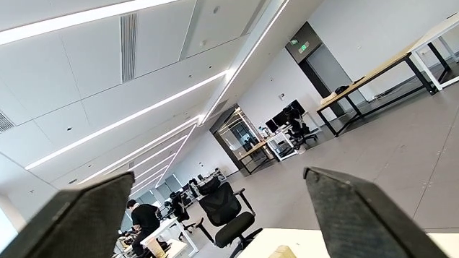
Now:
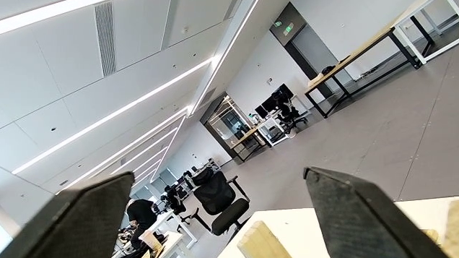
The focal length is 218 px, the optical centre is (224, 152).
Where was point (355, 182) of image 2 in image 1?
on the gripper
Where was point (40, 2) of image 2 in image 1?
[70, 9]
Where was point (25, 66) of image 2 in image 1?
[49, 68]
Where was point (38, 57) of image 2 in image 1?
[63, 60]
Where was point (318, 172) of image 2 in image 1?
on the gripper
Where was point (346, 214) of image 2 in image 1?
on the gripper
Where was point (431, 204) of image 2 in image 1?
[449, 238]
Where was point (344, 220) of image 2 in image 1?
on the gripper
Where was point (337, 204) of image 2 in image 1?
on the gripper
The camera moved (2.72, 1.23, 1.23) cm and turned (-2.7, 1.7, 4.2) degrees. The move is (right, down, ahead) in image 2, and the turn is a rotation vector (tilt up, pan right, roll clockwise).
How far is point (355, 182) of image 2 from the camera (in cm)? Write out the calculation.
Match in image 1: it moves with the camera, so can't triangulate
Depth by eye: about 7.0 cm
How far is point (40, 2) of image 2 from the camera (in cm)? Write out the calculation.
Match in image 1: (70, 9)
Lens distortion: small
Without the rotation = (70, 9) rotated by (2.7, -1.7, -4.2) degrees = (44, 3)
Shift in x = 44 - 40 = 4 px, too small to triangulate
Depth by eye: about 148.6 cm
